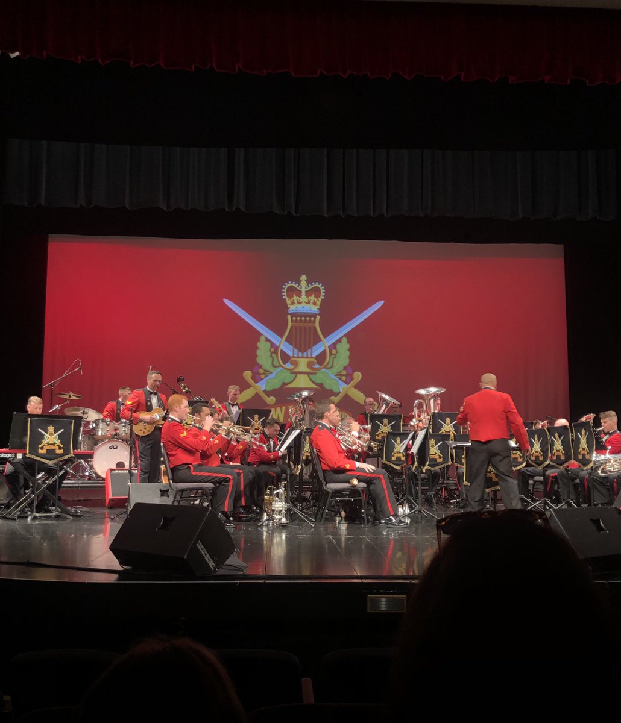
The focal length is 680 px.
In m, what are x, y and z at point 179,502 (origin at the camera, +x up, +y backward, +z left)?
(-1.57, -7.60, 1.46)

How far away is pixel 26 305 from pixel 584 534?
10798 millimetres

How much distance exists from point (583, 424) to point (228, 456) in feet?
15.7

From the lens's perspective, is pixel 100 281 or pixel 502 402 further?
pixel 100 281

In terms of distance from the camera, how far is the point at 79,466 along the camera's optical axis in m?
11.5

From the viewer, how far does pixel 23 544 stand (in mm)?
5578

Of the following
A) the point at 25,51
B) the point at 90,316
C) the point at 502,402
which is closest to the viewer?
the point at 25,51

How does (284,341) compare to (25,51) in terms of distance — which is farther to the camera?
(284,341)

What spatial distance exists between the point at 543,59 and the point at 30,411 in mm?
7365

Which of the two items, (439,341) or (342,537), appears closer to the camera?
(342,537)

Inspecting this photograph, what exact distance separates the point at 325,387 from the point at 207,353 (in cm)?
224

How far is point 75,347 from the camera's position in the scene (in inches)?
480

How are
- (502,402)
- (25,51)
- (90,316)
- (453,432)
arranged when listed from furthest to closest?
(90,316) > (453,432) > (502,402) > (25,51)

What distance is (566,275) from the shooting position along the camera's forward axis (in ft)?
42.4

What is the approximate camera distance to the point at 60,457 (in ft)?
26.6

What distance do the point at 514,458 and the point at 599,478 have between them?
1136 mm

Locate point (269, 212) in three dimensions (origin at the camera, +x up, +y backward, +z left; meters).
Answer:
(2.70, -12.41, 0.74)

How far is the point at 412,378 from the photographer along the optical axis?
12570 mm

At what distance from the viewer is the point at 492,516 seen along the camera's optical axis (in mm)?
1185

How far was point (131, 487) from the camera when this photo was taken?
737cm

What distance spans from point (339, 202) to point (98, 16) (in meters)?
5.93

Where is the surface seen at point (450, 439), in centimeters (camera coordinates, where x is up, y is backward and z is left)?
(-112, -978, -201)

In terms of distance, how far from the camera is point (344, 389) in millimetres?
12297
